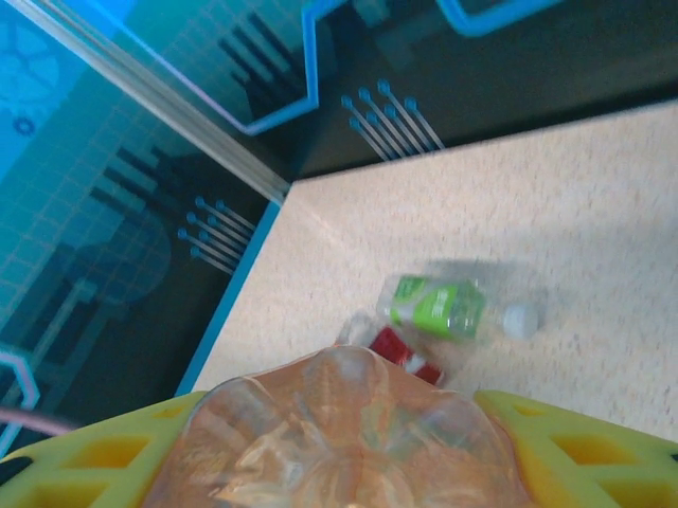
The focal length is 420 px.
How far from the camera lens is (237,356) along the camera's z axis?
0.695 metres

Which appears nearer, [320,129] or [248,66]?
[248,66]

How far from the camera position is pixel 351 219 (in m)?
0.674

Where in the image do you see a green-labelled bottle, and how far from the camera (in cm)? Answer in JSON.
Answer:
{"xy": [434, 304], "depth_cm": 40.3}

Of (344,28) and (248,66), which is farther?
(248,66)

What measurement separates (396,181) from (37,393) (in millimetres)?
663

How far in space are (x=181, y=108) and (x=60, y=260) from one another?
1.132 ft

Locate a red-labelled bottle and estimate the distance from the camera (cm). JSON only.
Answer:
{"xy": [405, 352], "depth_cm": 38.7}

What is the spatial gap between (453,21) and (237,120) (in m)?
0.456

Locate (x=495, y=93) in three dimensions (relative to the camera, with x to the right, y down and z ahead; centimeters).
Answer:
(18.5, -19.7, 49.3)

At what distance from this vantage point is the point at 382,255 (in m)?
0.578

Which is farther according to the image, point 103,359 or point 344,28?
point 103,359

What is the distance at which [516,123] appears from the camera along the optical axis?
1.707 ft

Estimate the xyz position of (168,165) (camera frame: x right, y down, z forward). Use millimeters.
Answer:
(-328, -177, 789)

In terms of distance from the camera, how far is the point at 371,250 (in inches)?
23.66

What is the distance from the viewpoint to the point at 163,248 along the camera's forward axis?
0.785 m

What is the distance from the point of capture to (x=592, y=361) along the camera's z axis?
338 millimetres

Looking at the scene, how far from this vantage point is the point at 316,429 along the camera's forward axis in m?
0.072

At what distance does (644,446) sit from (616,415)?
0.305m
